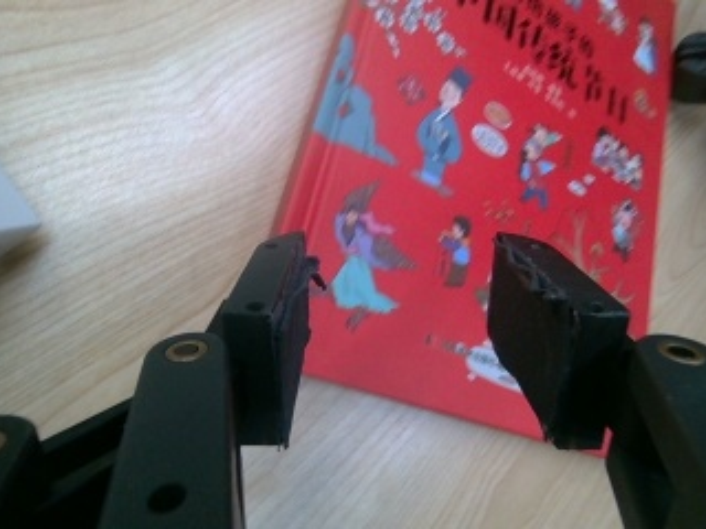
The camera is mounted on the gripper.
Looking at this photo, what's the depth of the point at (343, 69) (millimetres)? 154 millimetres.
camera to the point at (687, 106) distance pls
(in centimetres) 27.4 centimetres.
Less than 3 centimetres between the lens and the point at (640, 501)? No.
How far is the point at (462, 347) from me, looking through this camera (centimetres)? 16.2 centimetres.
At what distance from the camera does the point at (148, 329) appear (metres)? 0.128 metres.
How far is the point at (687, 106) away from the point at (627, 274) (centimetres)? 13.4 centimetres.
